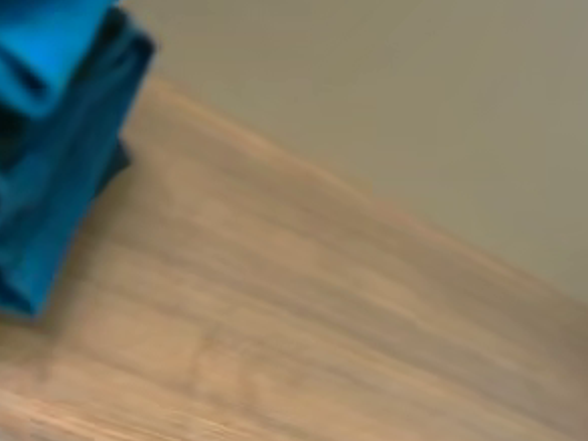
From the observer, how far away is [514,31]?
22.25 inches

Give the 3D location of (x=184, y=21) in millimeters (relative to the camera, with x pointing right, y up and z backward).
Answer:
(-97, 176, -570)

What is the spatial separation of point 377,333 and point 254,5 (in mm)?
295

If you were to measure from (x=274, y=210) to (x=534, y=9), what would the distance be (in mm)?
282

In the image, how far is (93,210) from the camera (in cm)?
41.9

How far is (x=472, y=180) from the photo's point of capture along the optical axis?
2.157 feet

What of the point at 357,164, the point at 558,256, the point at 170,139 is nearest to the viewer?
the point at 170,139

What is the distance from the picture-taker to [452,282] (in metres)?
0.62

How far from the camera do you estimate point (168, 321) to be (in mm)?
382

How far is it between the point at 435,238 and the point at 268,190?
20.9 cm

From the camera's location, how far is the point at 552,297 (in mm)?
725

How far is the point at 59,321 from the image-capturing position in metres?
0.34

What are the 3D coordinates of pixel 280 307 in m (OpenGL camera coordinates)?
(-0.009, -0.059, -0.450)

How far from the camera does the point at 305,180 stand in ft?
2.02

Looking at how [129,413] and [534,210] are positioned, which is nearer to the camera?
[129,413]

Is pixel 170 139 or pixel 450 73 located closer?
pixel 170 139

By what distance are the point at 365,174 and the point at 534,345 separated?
22.8 centimetres

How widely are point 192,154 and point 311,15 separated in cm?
16.1

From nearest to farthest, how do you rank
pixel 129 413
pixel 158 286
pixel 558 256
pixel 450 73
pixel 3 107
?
1. pixel 3 107
2. pixel 129 413
3. pixel 158 286
4. pixel 450 73
5. pixel 558 256

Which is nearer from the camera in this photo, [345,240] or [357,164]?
[345,240]

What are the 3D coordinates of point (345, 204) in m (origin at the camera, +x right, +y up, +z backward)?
(0.048, 0.016, -0.621)

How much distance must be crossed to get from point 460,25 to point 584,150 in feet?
0.60

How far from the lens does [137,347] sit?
1.168ft
